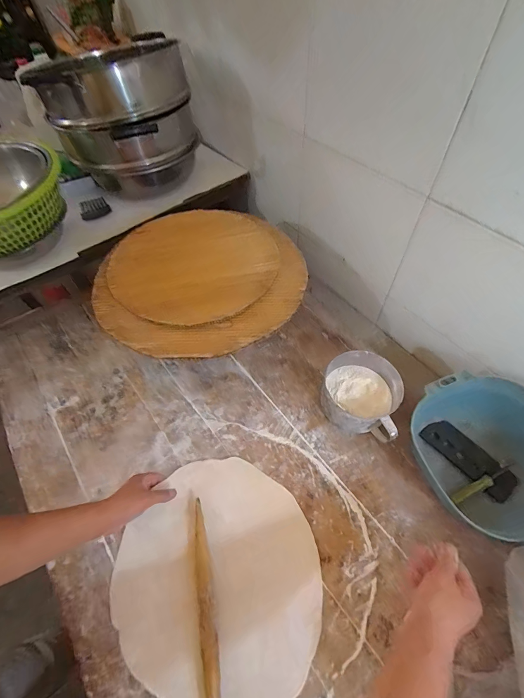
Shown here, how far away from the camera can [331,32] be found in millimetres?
564

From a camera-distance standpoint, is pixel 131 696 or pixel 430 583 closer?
pixel 430 583

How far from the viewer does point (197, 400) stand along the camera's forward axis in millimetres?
684

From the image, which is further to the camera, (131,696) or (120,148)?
(120,148)

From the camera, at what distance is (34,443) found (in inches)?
25.10

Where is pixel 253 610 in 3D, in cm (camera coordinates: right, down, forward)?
(-1.3, 41.2, 49.4)

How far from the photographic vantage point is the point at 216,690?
41.9 centimetres

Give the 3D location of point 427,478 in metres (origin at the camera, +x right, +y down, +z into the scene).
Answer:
(0.317, 0.248, 0.600)

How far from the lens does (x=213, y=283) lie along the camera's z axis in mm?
648

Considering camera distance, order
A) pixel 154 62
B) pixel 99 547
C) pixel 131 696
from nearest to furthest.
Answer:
pixel 131 696 < pixel 99 547 < pixel 154 62

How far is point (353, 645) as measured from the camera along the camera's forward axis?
1.516 feet

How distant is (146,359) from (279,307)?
13.39 inches

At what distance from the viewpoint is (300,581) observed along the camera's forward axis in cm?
50.8

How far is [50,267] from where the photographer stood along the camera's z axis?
769 mm

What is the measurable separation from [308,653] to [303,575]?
93 mm

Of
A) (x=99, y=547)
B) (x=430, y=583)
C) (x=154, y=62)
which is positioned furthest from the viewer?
(x=154, y=62)

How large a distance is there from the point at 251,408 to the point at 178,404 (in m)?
0.16

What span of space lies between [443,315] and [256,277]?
1.352ft

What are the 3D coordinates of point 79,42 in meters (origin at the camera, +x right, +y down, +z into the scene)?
(-0.583, -0.979, 1.000)

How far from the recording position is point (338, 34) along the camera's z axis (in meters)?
0.57

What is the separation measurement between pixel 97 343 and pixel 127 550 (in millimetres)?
501

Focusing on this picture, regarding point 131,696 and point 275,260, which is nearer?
point 131,696

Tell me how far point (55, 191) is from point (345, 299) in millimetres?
741
